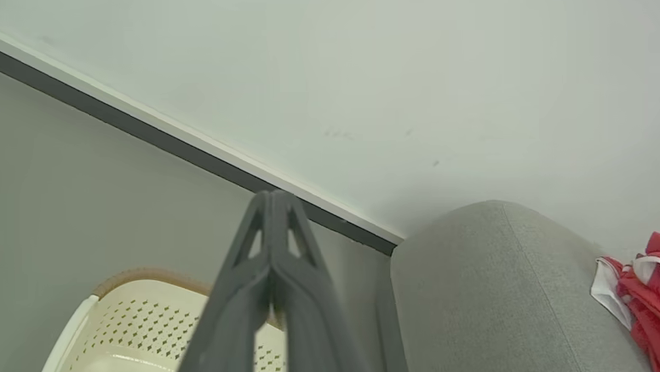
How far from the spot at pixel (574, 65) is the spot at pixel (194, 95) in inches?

~23.5 inches

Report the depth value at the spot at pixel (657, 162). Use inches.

~32.4 inches

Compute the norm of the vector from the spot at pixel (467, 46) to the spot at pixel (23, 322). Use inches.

~27.8 inches

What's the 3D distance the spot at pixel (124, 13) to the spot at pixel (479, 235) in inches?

~24.4 inches

